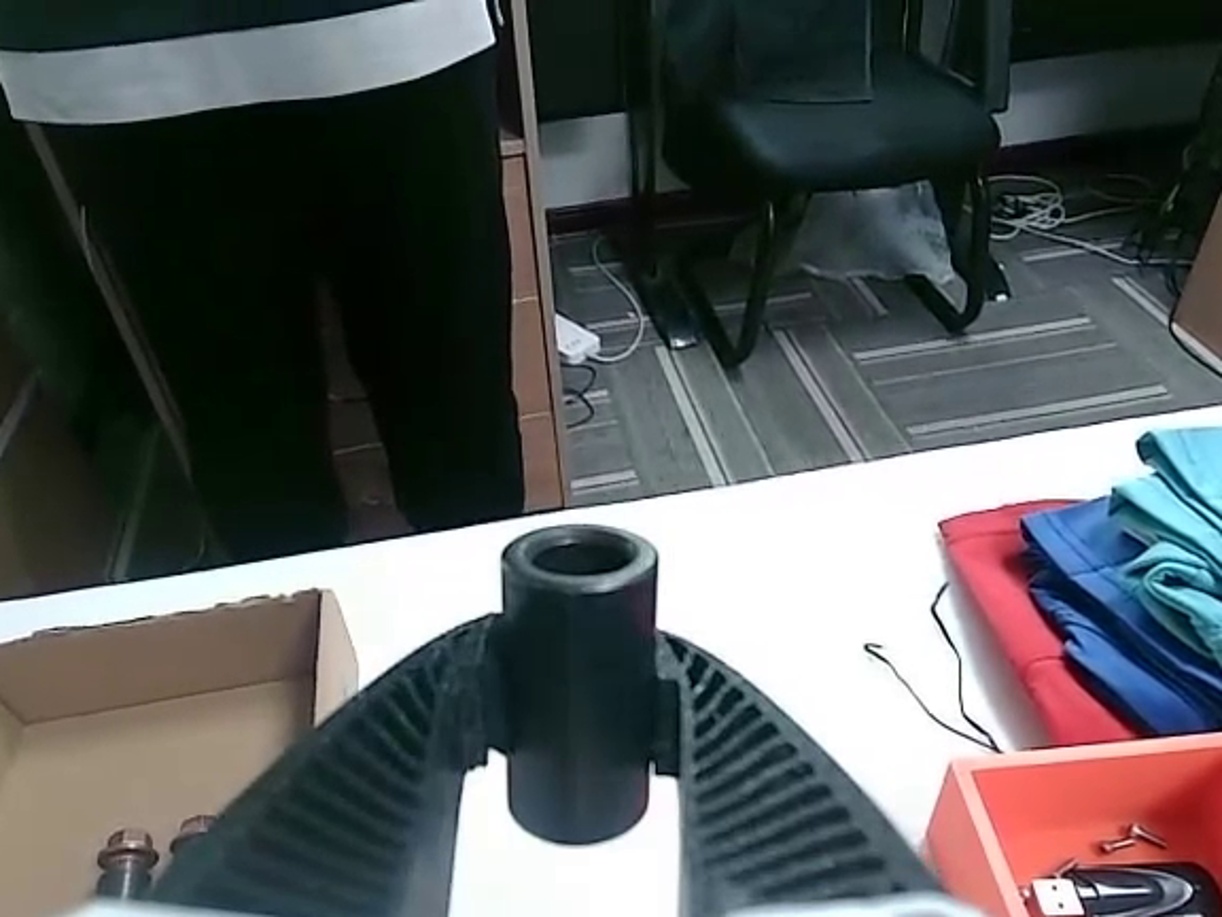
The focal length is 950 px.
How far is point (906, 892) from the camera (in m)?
0.084
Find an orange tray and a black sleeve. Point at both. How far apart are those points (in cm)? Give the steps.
Orange tray: at (983, 816), depth ≈ 30.0 cm
Black sleeve: at (580, 606), depth ≈ 12.6 cm
Gap across the image ≈ 14.6 cm
Depth gap = 30.0 − 12.6 = 17.4 cm
Straight-line distance = √(gap across the image² + depth gap²) = √(14.6² + 17.4²) = 22.7 cm
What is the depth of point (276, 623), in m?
0.395
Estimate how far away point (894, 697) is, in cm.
39.0
